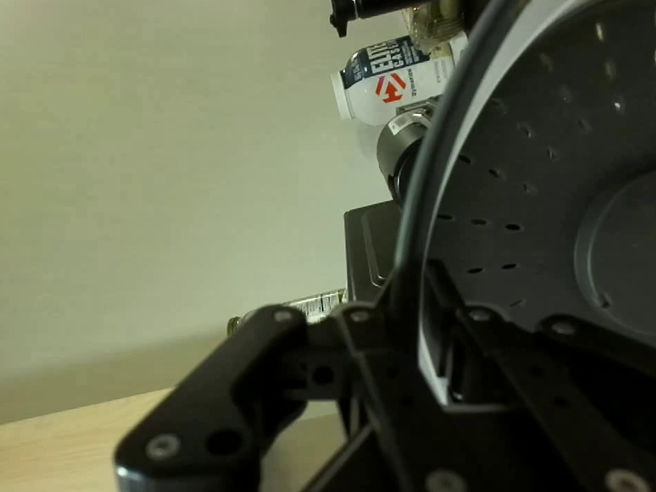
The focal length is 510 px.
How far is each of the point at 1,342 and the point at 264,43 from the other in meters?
1.041

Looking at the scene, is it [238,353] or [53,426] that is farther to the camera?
[53,426]

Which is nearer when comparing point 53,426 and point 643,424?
point 643,424

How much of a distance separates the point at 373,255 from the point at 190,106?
40.91 inches

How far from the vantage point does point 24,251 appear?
1.273 metres

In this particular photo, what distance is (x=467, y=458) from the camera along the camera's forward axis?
0.074m

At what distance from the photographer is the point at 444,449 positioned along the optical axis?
0.075 meters

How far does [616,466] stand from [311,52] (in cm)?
149.0

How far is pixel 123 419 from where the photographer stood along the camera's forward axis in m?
0.787

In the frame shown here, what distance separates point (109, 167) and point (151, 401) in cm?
77.5

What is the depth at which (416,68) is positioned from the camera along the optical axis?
3.734 ft

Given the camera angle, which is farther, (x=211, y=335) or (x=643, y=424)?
(x=211, y=335)

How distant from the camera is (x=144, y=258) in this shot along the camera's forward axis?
1.221 m

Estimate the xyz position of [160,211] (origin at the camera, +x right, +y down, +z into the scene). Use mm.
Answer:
(-417, -85, 1266)

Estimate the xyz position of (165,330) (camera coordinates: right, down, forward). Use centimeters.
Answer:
(-36.7, 19.0, 114.6)

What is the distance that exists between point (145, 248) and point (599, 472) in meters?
1.255

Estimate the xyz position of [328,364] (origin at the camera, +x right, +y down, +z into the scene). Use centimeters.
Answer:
(0.0, 2.7, 11.8)

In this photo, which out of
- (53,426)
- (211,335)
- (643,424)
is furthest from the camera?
(211,335)

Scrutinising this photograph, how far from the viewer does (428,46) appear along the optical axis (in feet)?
3.590

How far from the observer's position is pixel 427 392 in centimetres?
9.2

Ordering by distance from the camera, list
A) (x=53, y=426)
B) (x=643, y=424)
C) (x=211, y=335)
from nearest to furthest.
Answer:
(x=643, y=424)
(x=53, y=426)
(x=211, y=335)

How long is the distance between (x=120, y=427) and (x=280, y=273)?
48.7 centimetres

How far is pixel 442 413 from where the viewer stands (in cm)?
8.7
